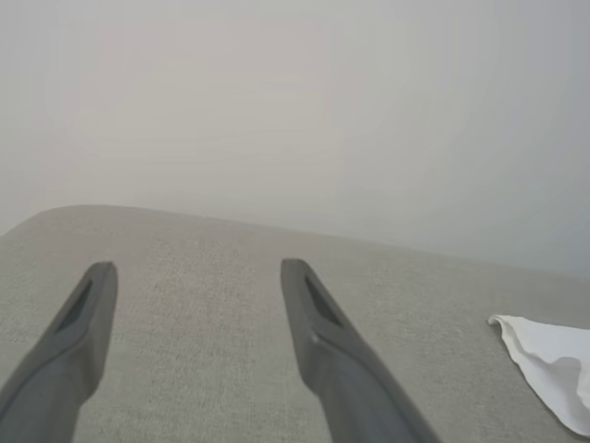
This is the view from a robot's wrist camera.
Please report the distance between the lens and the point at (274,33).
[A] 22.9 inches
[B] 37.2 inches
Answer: A
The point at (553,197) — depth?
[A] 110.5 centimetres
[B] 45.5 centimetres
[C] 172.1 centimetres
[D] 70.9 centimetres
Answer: D
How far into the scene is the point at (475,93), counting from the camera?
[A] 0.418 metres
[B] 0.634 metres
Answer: B
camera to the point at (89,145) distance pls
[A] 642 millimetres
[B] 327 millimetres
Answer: A
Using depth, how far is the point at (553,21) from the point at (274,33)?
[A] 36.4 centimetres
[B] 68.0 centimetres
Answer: A
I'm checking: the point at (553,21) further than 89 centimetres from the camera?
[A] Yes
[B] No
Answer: B
